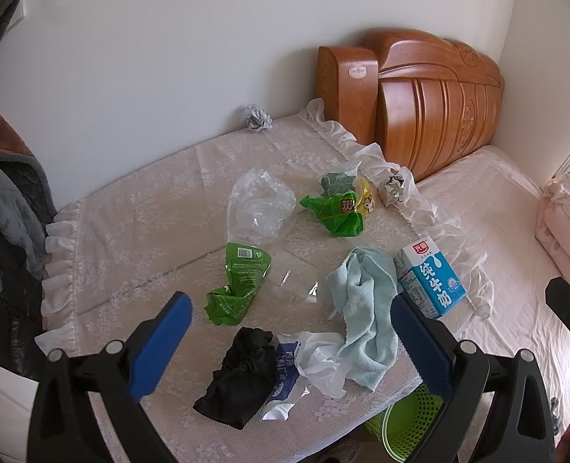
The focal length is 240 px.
Quick check: how far is the surface at 280,142 from the surface at 490,163?
A. 130.9 centimeters B. 230.9 centimeters
Answer:
A
What's the camera-distance offset of the surface at 256,255 beyond the surface at 276,369?
A. 9.0 centimeters B. 53.6 centimeters C. 29.6 centimeters D. 16.4 centimeters
Answer:
A
The surface at 256,255 from the surface at 119,320, distance?
A. 37.8 centimeters B. 13.9 centimeters C. 22.9 centimeters
Answer:
C
Determine whether the surface at 476,131 is positioned farther from the camera than the surface at 490,163.
A. No B. Yes
Answer:
A
